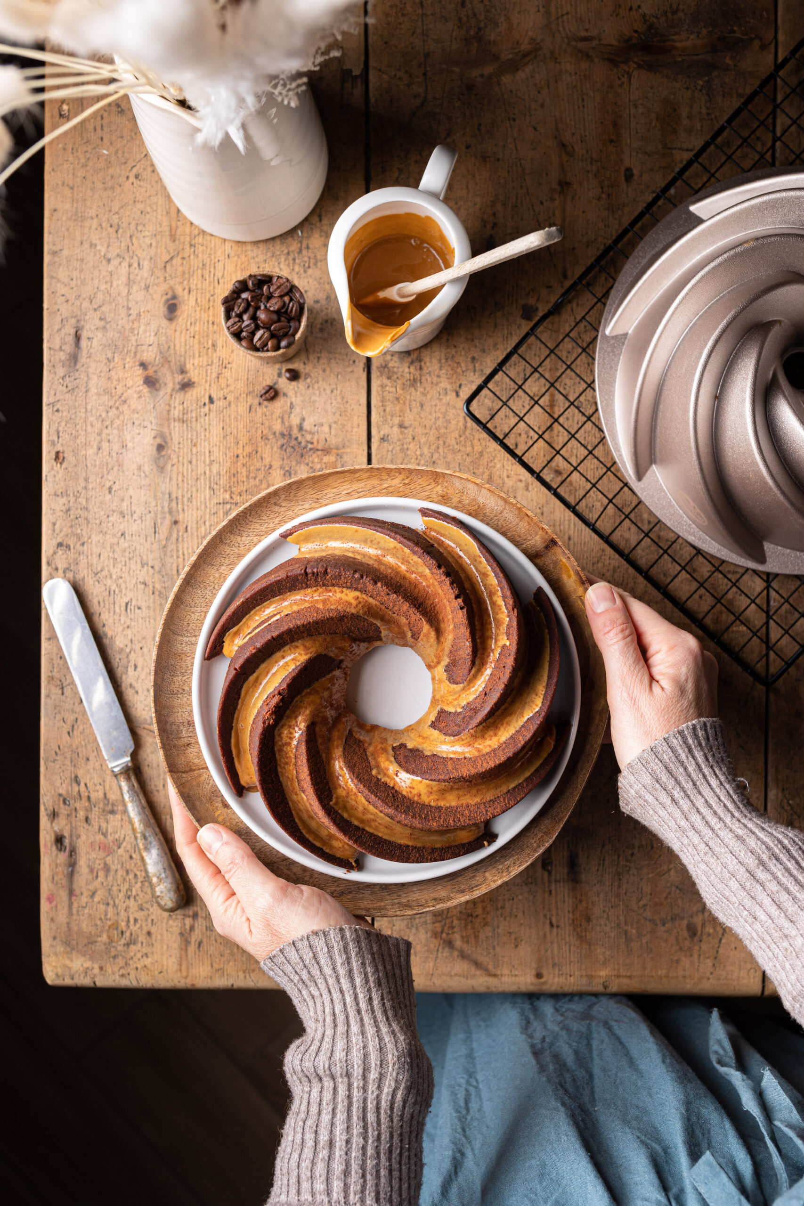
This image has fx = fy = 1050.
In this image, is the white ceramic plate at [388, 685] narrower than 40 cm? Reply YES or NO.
YES
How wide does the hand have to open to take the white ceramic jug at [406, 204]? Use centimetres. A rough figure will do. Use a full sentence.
Edge to edge, the white ceramic jug at [406, 204] spans 9 cm.
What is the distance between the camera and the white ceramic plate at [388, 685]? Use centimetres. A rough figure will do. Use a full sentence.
The white ceramic plate at [388, 685] is at a depth of 67 cm.
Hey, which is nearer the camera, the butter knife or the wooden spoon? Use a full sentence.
When the butter knife and the wooden spoon are compared by distance to the camera, the closer is the wooden spoon.
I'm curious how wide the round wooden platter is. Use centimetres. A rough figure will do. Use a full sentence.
To fit around the round wooden platter, the fingers should spread 30 cm.
